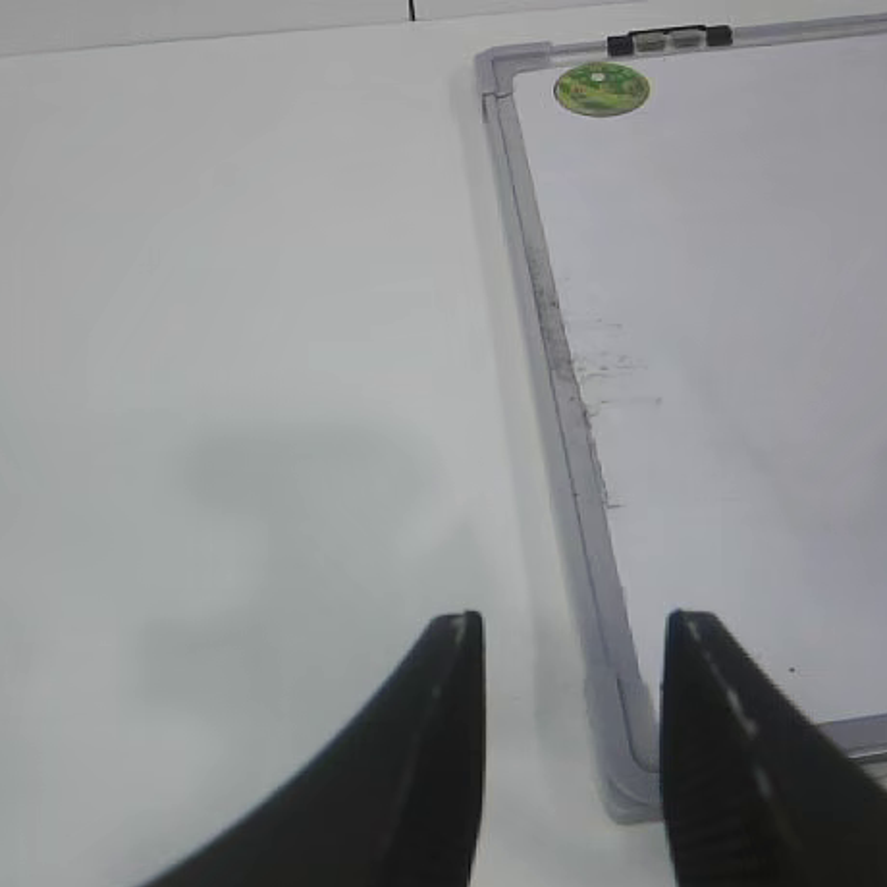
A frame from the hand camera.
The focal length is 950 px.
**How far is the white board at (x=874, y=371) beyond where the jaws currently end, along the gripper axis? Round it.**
The forward offset of the white board at (x=874, y=371) from the gripper's fingertips along the tool axis is 29 centimetres.

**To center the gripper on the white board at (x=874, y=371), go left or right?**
With respect to the fingers, the white board at (x=874, y=371) is located on the right.

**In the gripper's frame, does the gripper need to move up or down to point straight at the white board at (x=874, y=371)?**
For pointing at the white board at (x=874, y=371), the required vertical shift in the end effector's frame is down.

